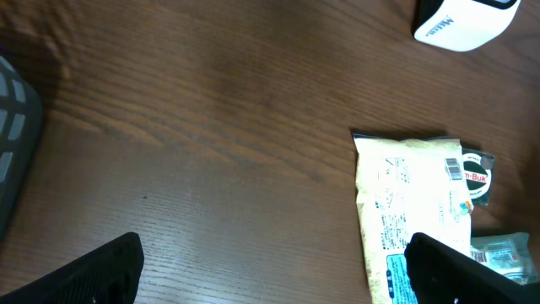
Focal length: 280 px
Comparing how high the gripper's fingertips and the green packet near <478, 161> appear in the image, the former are lower.
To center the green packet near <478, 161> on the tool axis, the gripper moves 10in to the right and 3in down.
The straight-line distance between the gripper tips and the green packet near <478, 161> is 14in.
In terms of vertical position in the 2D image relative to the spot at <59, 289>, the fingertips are further up.
